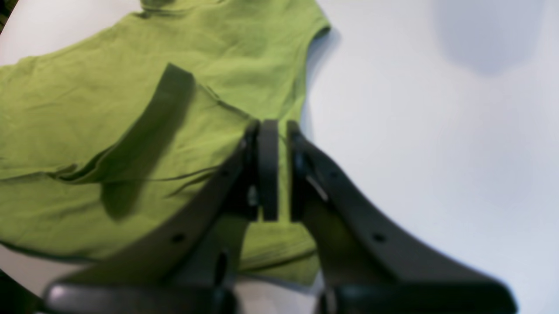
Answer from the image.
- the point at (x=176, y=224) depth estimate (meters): 0.06
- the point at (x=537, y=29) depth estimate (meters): 0.16
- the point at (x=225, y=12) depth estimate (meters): 0.26
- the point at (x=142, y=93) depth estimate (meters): 0.28
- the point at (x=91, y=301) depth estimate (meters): 0.04
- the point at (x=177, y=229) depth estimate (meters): 0.06
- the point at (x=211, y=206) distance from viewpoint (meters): 0.07
